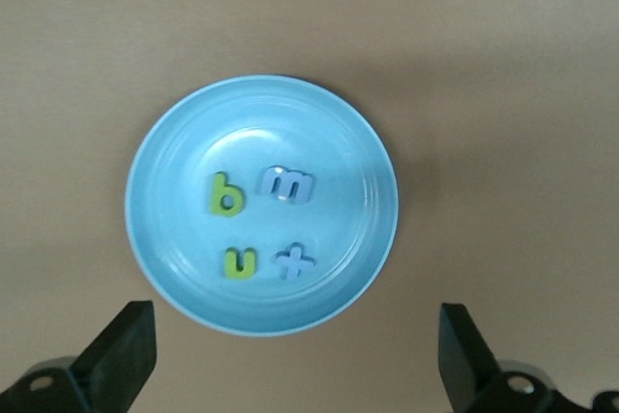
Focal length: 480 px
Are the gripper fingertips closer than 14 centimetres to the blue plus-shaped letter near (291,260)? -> No
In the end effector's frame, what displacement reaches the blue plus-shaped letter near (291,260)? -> Left 1.8 centimetres, down 4.5 centimetres, forward 21.3 centimetres
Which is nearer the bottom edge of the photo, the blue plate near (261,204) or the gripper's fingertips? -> The gripper's fingertips
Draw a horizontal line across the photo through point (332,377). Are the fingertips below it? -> No
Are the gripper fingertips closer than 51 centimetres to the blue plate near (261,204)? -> Yes
